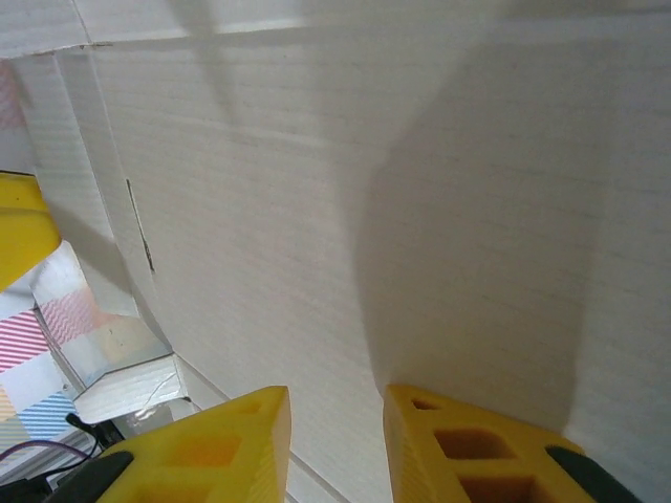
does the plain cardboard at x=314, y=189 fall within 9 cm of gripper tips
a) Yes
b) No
a
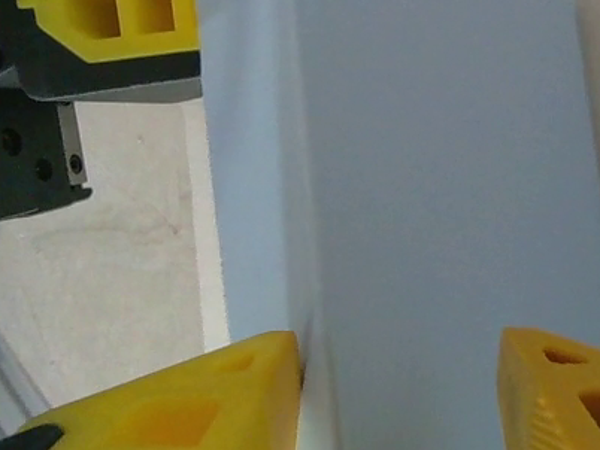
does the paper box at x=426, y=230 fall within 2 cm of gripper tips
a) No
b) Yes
a
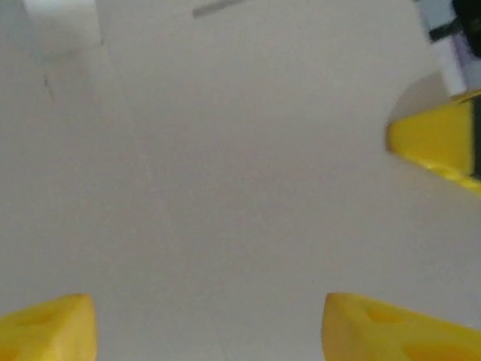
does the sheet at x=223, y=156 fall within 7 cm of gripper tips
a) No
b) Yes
a
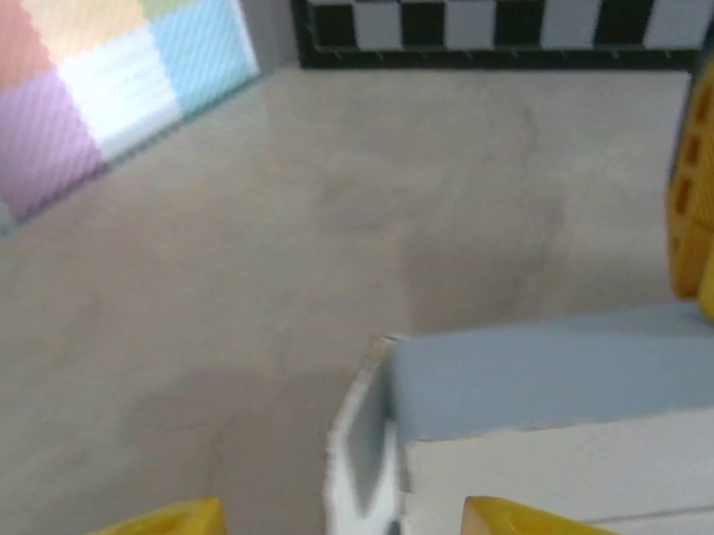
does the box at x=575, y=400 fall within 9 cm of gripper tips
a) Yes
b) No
a
